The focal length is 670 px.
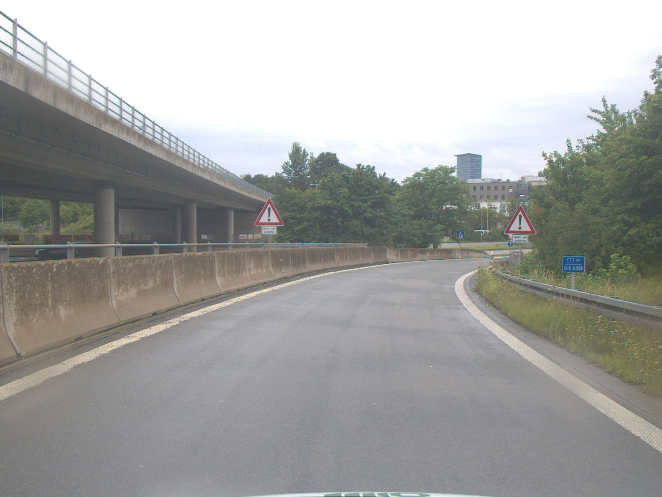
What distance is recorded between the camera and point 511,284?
59.7 ft

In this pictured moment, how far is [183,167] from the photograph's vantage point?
45020 mm

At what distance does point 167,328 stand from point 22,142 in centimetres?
1989

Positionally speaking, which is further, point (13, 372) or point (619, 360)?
point (619, 360)

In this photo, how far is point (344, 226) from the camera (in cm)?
5033

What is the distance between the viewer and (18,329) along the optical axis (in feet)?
24.9

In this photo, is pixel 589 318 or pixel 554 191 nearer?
pixel 589 318

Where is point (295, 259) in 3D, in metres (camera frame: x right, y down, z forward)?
(-1.38, 0.41, 26.10)

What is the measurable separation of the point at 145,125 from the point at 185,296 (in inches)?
1088

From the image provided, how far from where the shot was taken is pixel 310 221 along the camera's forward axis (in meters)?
51.8

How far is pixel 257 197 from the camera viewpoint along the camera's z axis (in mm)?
26422

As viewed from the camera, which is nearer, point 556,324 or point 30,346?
point 30,346

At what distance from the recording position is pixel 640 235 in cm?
2115

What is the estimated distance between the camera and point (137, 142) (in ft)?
104

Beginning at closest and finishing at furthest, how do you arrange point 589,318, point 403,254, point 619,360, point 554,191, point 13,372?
point 13,372 < point 619,360 < point 589,318 < point 554,191 < point 403,254

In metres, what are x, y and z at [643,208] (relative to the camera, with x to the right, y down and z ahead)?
(10.65, -1.28, 22.61)

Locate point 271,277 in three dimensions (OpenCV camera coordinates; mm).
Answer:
(-1920, 874, 21480)

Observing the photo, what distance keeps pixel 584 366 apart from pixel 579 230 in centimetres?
1420

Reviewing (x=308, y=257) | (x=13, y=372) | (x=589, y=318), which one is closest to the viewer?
(x=13, y=372)

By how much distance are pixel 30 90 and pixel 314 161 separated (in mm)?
37217

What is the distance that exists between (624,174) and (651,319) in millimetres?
13914

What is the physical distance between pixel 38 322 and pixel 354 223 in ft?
135

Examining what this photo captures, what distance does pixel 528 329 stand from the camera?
12362mm
